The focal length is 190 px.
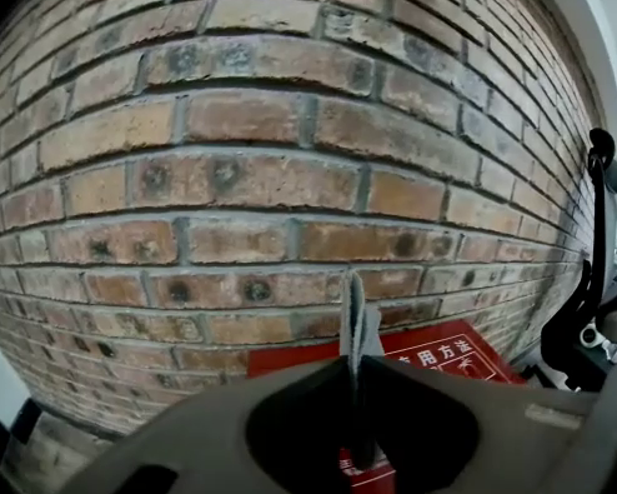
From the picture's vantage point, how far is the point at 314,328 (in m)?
0.245

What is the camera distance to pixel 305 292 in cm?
22.5

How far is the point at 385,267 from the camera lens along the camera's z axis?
0.750ft

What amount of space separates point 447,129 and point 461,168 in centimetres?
5.6

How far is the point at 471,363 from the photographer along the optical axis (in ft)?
0.554

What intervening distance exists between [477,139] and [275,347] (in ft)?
1.358

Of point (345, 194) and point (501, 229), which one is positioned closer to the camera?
point (345, 194)

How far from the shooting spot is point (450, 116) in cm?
17.2

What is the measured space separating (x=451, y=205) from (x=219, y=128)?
0.287 metres

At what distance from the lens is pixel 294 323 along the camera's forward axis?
0.783ft

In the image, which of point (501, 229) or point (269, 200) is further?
point (501, 229)

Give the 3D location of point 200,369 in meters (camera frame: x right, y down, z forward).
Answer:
(-0.175, 0.181, 0.247)

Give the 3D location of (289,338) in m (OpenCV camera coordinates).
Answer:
(-0.030, 0.125, 0.245)

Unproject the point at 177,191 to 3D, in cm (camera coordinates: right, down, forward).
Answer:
(-13.0, -5.5, 17.4)

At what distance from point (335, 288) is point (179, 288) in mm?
187

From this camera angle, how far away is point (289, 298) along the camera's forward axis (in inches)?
8.87

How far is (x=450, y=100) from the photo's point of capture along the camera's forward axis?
6.47 inches

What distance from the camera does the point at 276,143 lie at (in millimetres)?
172

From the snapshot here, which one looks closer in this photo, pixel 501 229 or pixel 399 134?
pixel 399 134

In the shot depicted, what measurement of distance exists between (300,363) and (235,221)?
0.555ft

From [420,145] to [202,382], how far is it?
0.460 m
